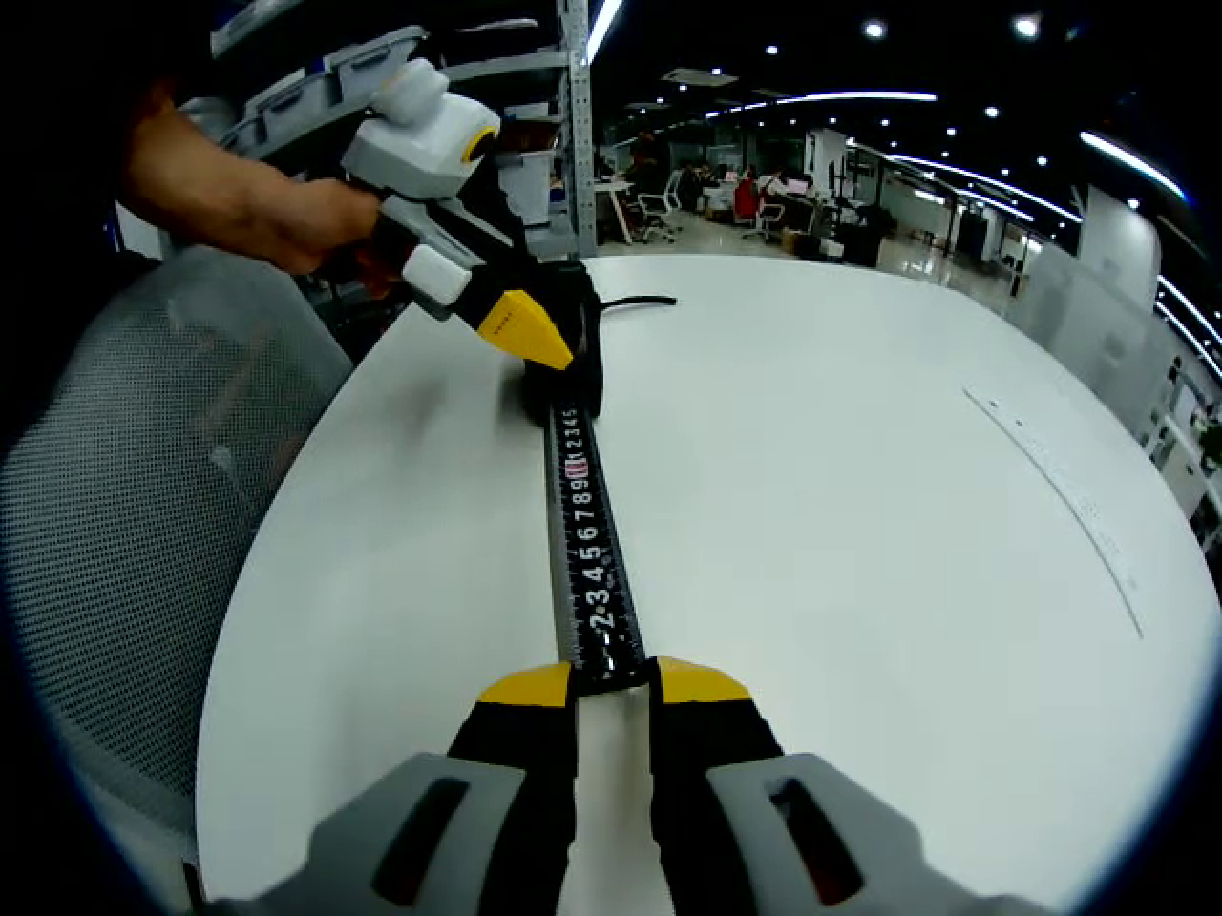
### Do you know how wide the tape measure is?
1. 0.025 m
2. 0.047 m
1

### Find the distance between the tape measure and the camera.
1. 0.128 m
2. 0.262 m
1

